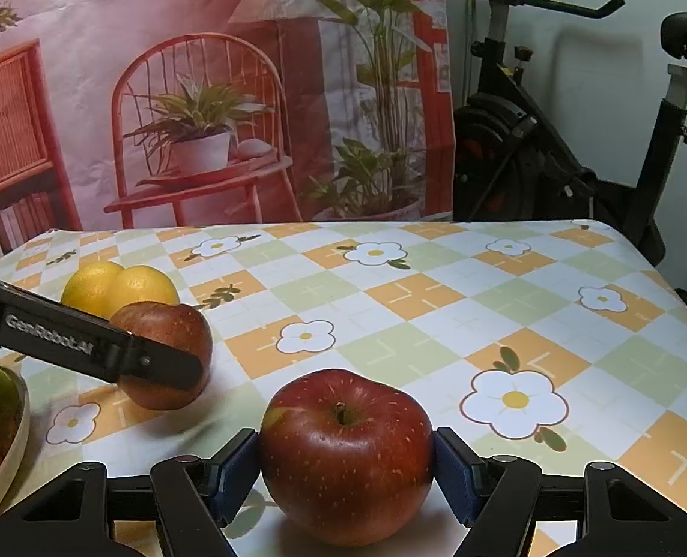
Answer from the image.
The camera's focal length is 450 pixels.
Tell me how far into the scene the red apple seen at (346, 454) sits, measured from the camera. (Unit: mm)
113 mm
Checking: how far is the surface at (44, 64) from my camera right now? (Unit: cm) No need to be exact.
73 cm
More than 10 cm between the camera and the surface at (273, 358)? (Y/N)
Y
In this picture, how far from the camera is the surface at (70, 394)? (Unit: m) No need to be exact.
0.26 m
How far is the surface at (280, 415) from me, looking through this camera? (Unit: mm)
126 mm
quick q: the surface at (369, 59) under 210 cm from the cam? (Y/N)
Y
